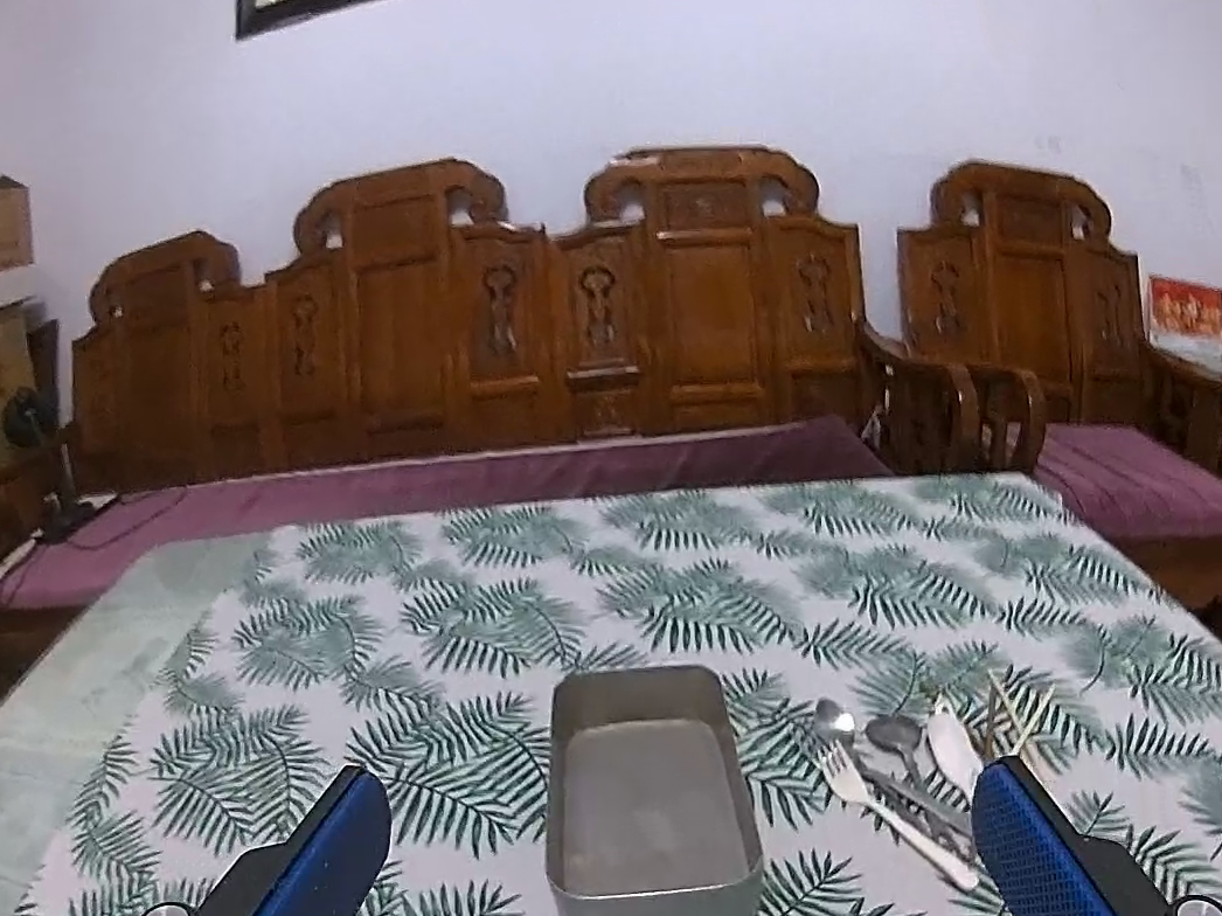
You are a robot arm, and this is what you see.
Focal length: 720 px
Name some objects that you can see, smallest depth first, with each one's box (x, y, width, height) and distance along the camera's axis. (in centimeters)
white spoon: [924, 699, 59, 105], 48.9 cm
white spoon: [818, 747, 161, 146], 49.1 cm
metal spoon: [865, 715, 59, 63], 52.4 cm

